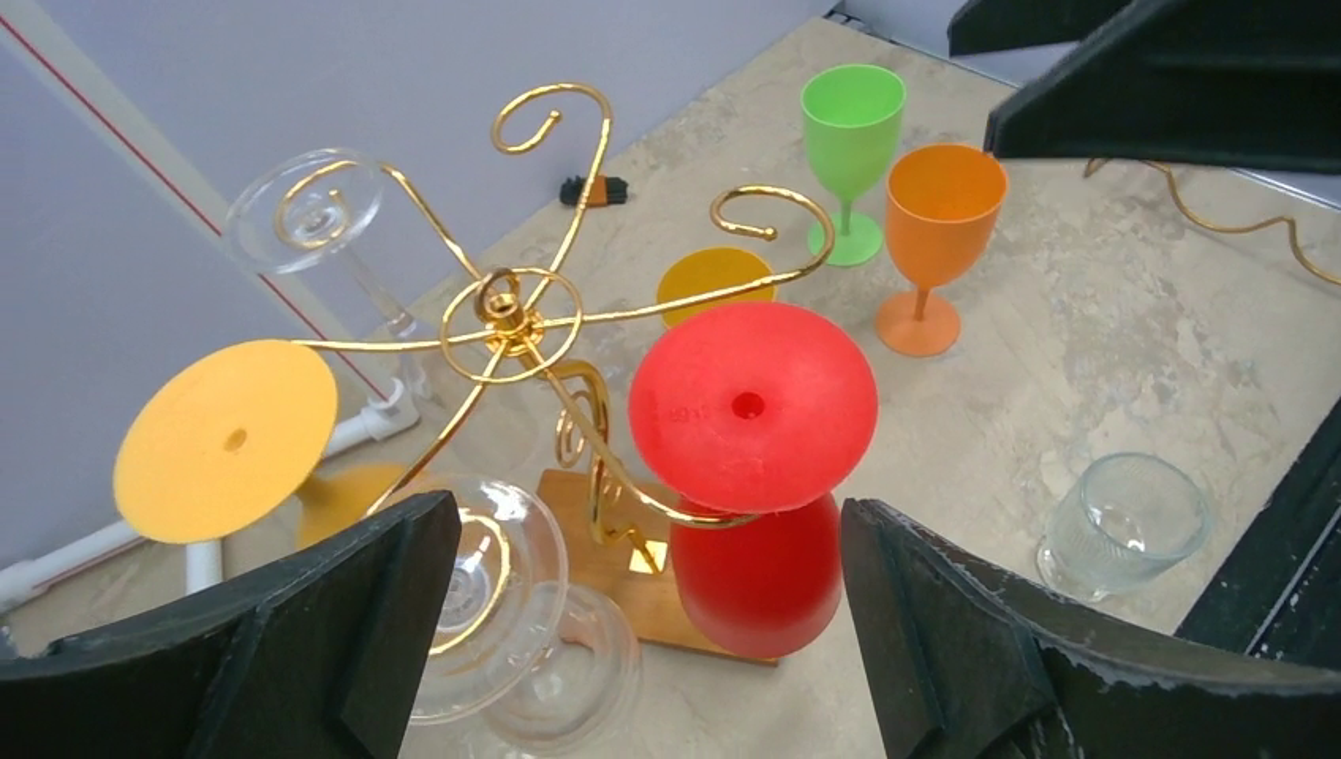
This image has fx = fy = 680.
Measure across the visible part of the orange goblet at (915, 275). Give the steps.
Real span ≈ 18.1 cm
Edge pixels: (891, 348), (961, 145)
Span in pixels = √((961 − 891)² + (348 − 145)²) = 215 px
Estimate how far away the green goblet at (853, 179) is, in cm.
62.2
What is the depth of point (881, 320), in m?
0.62
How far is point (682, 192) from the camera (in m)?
0.76
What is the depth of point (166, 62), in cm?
48.2
